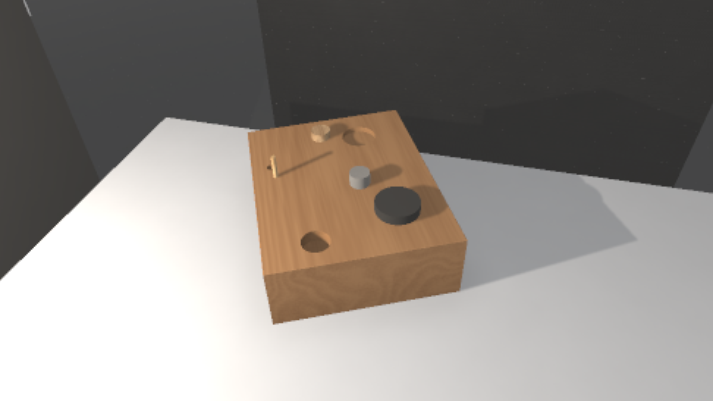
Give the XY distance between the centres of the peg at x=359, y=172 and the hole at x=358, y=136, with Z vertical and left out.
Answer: Roughly 0.079 m.
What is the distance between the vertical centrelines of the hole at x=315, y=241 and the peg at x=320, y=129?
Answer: Roughly 0.159 m.
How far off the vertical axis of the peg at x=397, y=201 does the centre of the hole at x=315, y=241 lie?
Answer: Roughly 0.082 m.
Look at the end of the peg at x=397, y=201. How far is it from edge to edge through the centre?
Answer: Roughly 0.041 m.
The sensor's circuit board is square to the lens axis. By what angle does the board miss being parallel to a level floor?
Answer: Roughly 49 deg.
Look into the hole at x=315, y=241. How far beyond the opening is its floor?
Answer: Roughly 0.012 m.
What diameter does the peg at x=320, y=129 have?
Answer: Roughly 0.021 m.
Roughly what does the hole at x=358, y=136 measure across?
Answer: Roughly 0.036 m.
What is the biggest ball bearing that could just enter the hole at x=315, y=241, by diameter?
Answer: Roughly 0.026 m.
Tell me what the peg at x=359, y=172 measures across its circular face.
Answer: Roughly 0.020 m.
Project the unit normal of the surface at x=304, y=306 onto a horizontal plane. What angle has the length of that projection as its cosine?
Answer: Roughly 0 deg.
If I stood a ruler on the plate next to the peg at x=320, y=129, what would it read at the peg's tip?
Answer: Roughly 0.009 m.
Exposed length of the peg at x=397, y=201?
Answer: Roughly 0.010 m.
